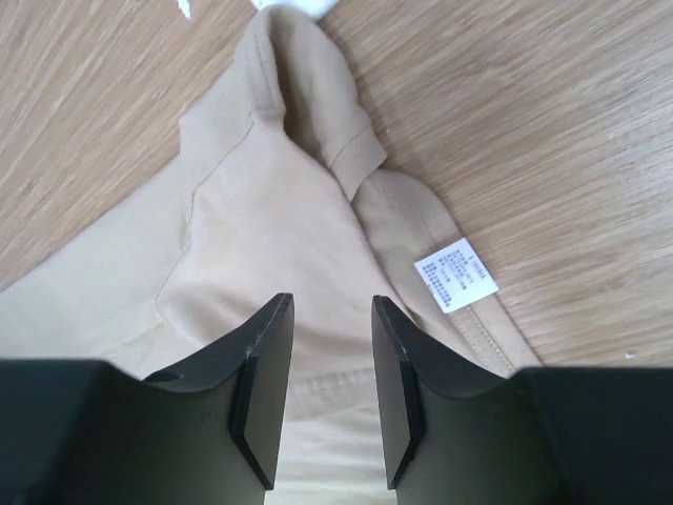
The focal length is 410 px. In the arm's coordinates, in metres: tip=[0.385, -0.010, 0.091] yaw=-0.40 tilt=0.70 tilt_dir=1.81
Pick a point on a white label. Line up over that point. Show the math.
White label: pixel (456, 278)
Going straight down, the gripper lands at: (397, 245)
Gap right in the image ≈ 0.032 m
Gap up in the image ≈ -0.011 m
Image right, in the arm's axes = (cos(yaw), sin(yaw)) = (cos(-0.40), sin(-0.40)) = (0.921, -0.389)
Image up, in the arm's axes = (-sin(yaw), cos(yaw)) = (0.389, 0.921)
Move = gap right · image right + gap up · image up = 0.032 · (0.921, -0.389) + (-0.011) · (0.389, 0.921) = (0.025, -0.023) m
Goal = tip + move = (0.385, -0.010) + (0.025, -0.023) = (0.410, -0.033) m
Length of the move = √(0.025² + (-0.023)²) = 0.034 m
Lined up already (within 0.02 m)? 0.034 ≥ 0.02, so no
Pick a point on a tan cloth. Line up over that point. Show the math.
Tan cloth: pixel (244, 220)
Going straight down, the gripper lands at: (397, 245)
Gap right in the image ≈ -0.085 m
Gap up in the image ≈ 0.006 m
Image right, in the arm's axes = (cos(yaw), sin(yaw)) = (cos(-0.40), sin(-0.40)) = (0.921, -0.389)
Image up, in the arm's axes = (-sin(yaw), cos(yaw)) = (0.389, 0.921)
Move = gap right · image right + gap up · image up = -0.085 · (0.921, -0.389) + 0.006 · (0.389, 0.921) = (-0.076, 0.039) m
Goal = tip + move = (0.385, -0.010) + (-0.076, 0.039) = (0.309, 0.029) m
Length of the move = √((-0.076)² + 0.039²) = 0.085 m
Lined up already (within 0.02 m)? 0.085 ≥ 0.02, so no
